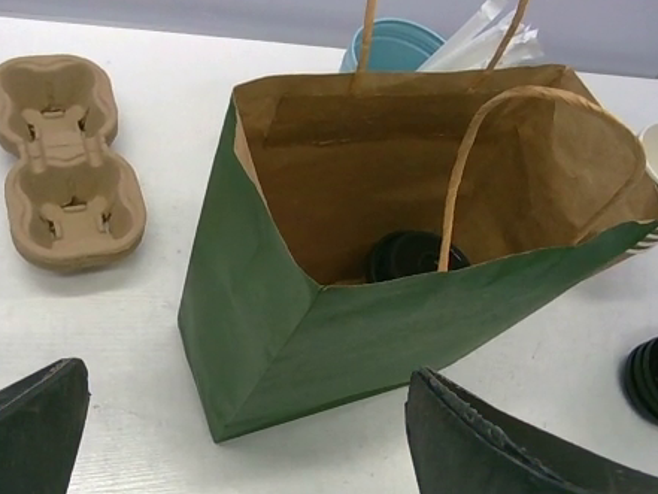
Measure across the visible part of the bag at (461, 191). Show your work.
True span ≈ 27.9 cm
Edge pixels: (187, 276), (635, 138)
Span in pixels = √((635 − 187)² + (276 − 138)²) = 469 px
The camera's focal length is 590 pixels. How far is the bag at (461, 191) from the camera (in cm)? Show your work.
Depth = focal length × true span / span in pixels = 590 × 27.9 / 469 = 35.1 cm
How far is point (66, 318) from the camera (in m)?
0.488
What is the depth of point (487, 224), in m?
0.431
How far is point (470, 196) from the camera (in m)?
0.432
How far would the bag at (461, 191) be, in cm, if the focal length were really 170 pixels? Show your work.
Depth = focal length × true span / span in pixels = 170 × 27.9 / 469 = 10.1 cm
